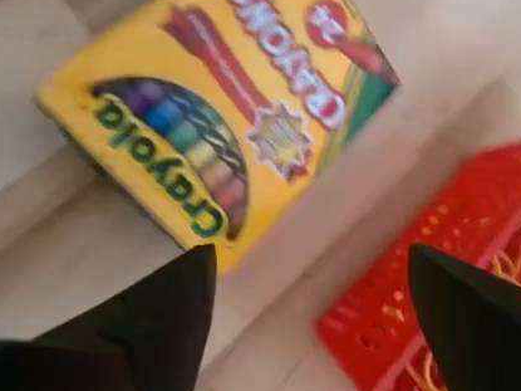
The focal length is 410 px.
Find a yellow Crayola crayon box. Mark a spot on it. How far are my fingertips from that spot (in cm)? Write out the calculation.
Where the fingertips would meet: pixel (315, 264), depth ≈ 11.0 cm
Yellow Crayola crayon box: pixel (217, 97), depth ≈ 11.9 cm
Ahead = object depth − fingertip depth = 11.9 − 11.0 = 0.9 cm
Right of the fingertips ≈ -2.8 cm
Down from the fingertips ≈ -4.7 cm
Distance = √(ahead² + right² + down²) = √(0.9² + (-2.8)² + (-4.7)²) = 5.5 cm
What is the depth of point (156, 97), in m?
0.112
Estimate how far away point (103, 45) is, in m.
0.106
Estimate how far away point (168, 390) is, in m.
0.074
